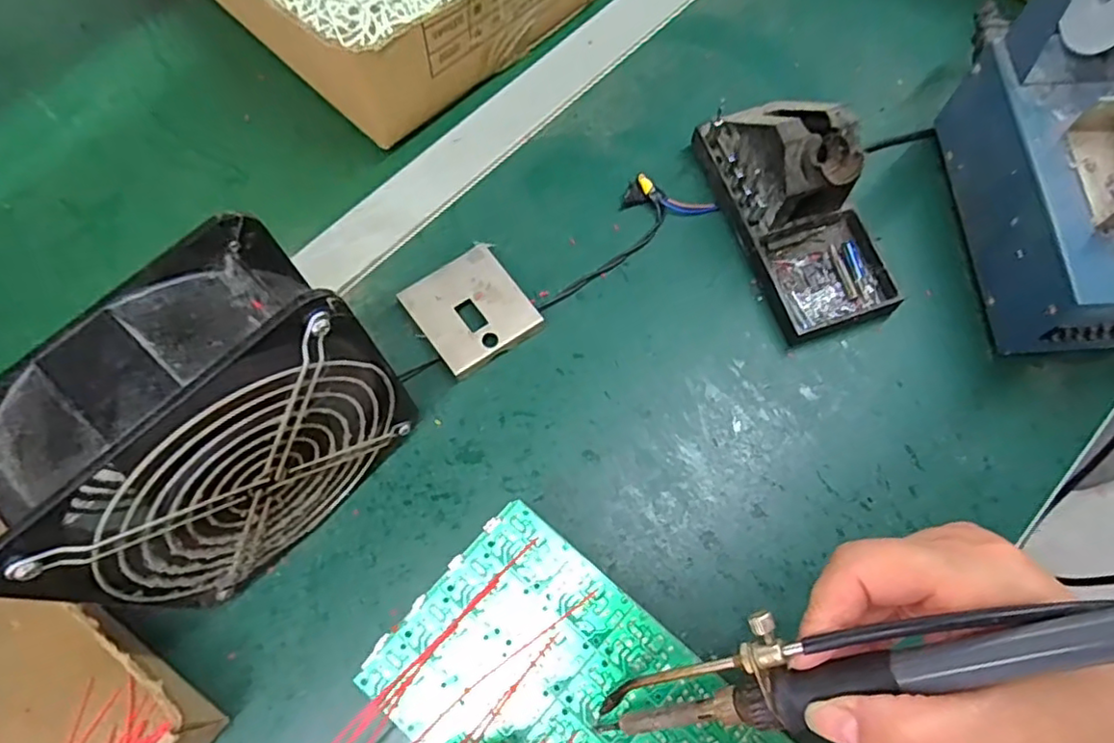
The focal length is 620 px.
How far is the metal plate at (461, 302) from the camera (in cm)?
38.3
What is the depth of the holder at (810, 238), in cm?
38.2
